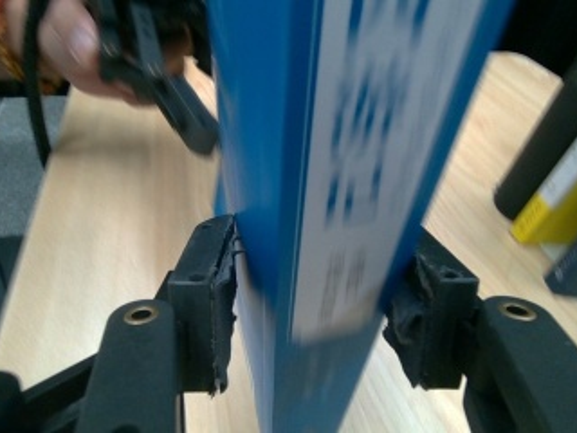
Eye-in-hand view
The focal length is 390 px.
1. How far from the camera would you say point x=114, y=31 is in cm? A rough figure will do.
Approx. 21 cm
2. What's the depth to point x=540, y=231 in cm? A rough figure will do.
Approx. 28 cm
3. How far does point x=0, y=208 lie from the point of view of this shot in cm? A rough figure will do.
Approx. 115 cm
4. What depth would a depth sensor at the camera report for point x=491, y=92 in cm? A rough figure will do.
Approx. 47 cm
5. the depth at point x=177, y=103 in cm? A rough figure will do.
Approx. 20 cm
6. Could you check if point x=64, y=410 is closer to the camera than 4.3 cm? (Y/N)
N
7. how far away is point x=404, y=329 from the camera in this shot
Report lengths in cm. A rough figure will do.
Approx. 8 cm
